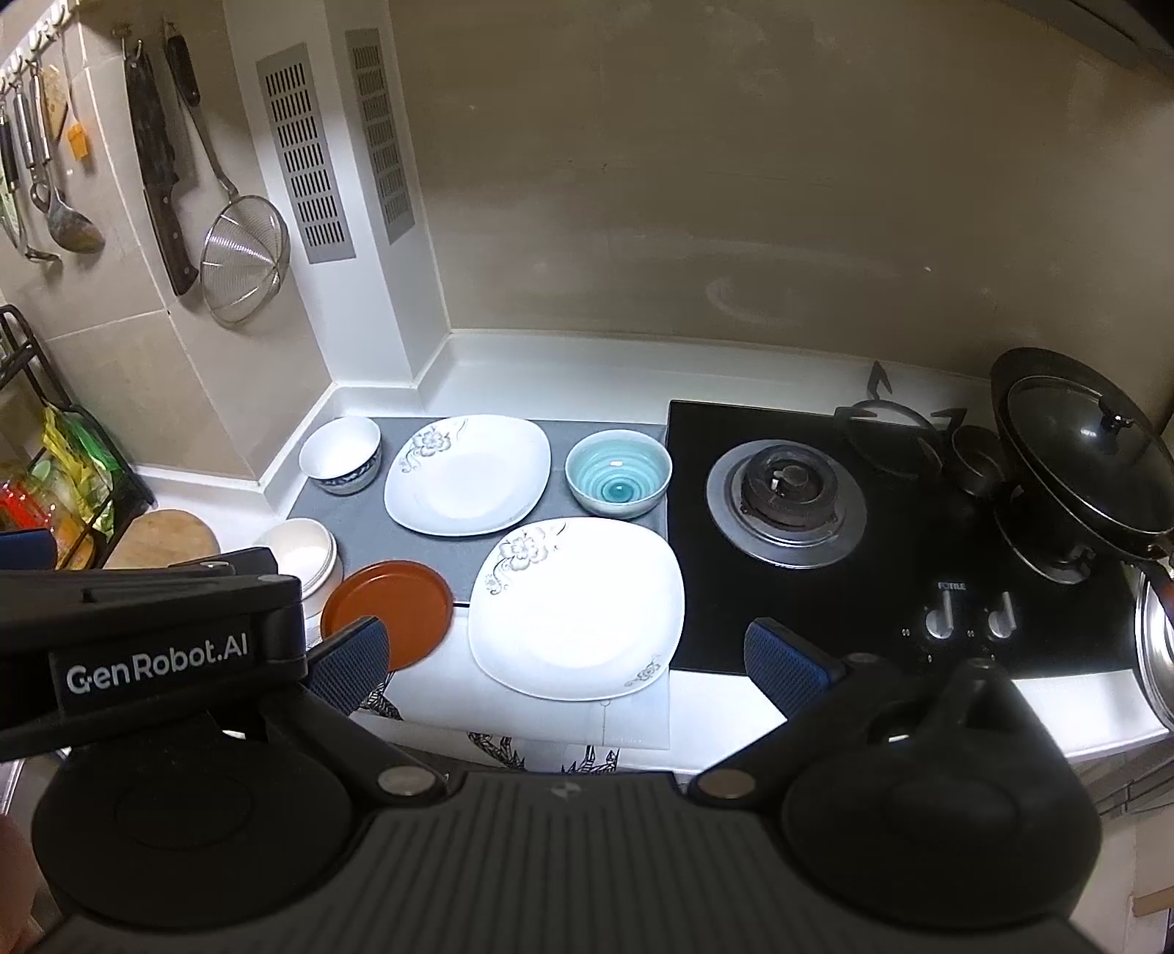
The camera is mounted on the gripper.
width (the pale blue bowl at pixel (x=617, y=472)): 124 mm
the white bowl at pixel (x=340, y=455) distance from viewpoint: 668 mm
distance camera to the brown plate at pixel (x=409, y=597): 573 mm
